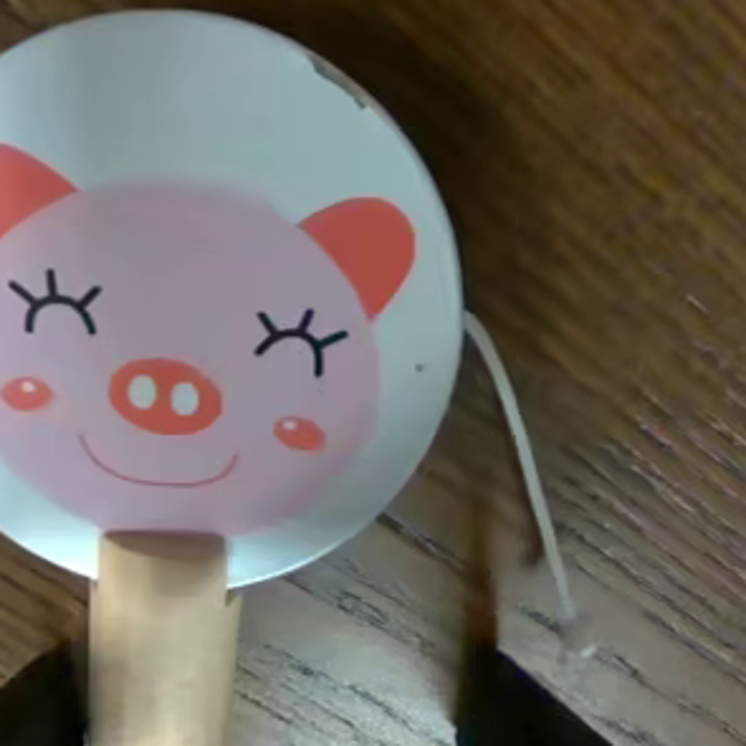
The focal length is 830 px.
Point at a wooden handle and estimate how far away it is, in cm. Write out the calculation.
Location: (163, 635)
Edge pixels: (92, 694), (231, 702)
Size in the image = sqrt((231 - 92)**2 + (702 - 694)**2) = 139 px
Physical size ~ 1.4 cm
Distance from the camera = focal length * physical size / size in the image = 830 * 1.4 / 139 = 8.4 cm
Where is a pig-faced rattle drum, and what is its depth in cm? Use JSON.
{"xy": [168, 307], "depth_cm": 6.8}
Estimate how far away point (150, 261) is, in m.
0.067
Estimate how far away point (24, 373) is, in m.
0.070
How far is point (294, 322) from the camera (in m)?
0.068
